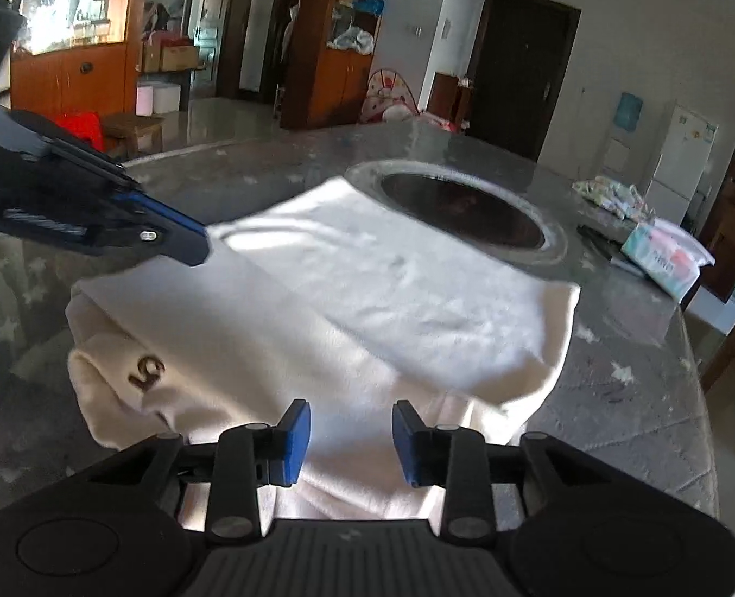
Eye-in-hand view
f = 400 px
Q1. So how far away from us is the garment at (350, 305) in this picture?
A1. About 270 millimetres.

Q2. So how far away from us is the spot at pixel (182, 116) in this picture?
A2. About 3352 millimetres.

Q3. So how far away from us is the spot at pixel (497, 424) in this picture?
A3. About 185 millimetres.

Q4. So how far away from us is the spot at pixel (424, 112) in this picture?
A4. About 3490 millimetres.

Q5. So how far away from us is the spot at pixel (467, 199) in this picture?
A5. About 553 millimetres.

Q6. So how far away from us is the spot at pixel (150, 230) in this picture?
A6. About 166 millimetres.

